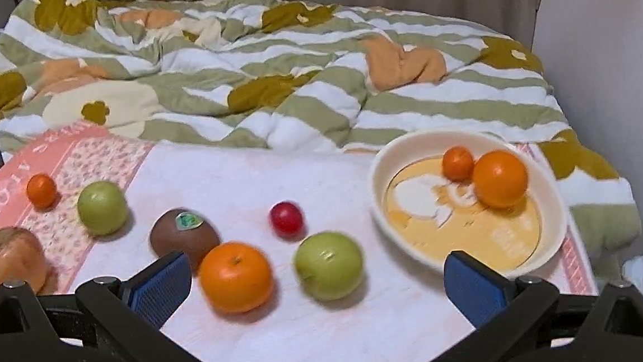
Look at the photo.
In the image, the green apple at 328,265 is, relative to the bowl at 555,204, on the left.
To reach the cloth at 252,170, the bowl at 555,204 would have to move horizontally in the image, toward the left.
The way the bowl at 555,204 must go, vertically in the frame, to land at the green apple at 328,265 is down.
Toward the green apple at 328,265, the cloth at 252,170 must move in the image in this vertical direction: down.
